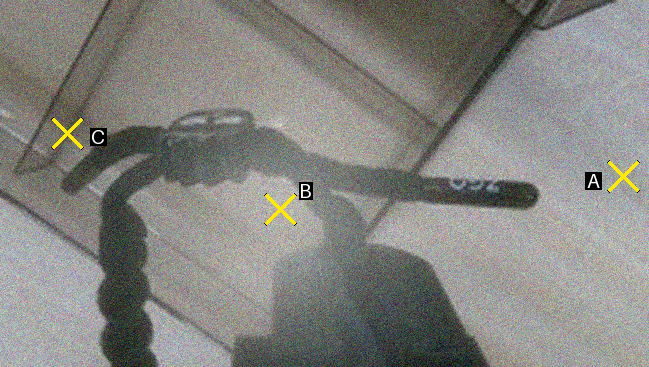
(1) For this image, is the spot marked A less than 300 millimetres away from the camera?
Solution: Yes
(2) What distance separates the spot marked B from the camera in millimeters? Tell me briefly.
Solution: About 167 millimetres from the camera.
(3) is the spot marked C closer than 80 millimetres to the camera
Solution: No
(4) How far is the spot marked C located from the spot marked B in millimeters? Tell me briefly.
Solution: Straight line: 58 millimetres.
